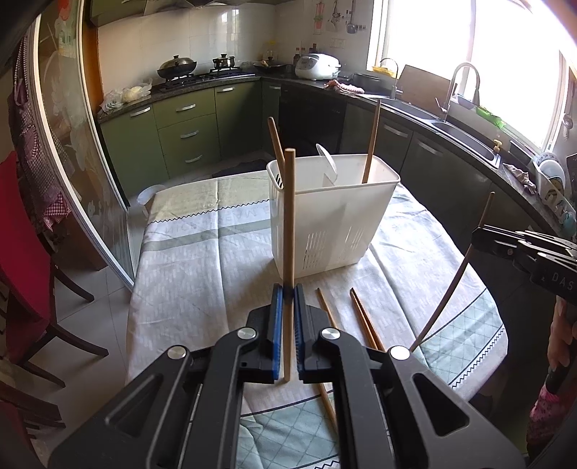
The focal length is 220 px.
1. How far away from the viewer does the surface at <126, 285> sit?
Roughly 85.5 centimeters.
2. How far away from the viewer does the surface at <444, 301> sit?
Roughly 16.8 centimeters.
3. How far away from the viewer does the surface at <324, 407> sit?
Roughly 19.5 centimeters.
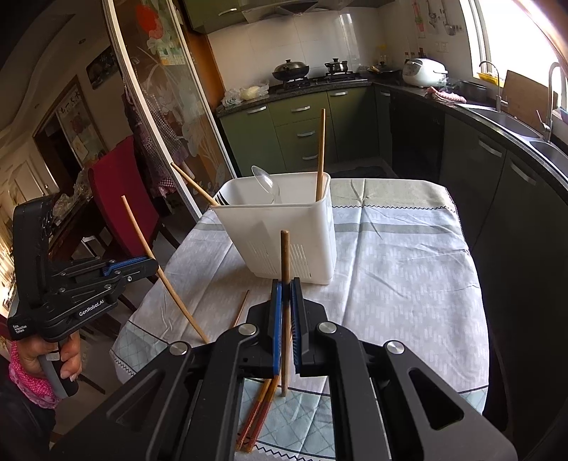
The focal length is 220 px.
4. How far away from the viewer does the surface at <231, 91> sit?
Roughly 158.9 centimeters.
5. How far away from the viewer does the surface at <358, 353> sit?
Roughly 6.4 centimeters.
6. How far away from the viewer does the surface at <241, 48> sit?
Roughly 149.0 centimeters.
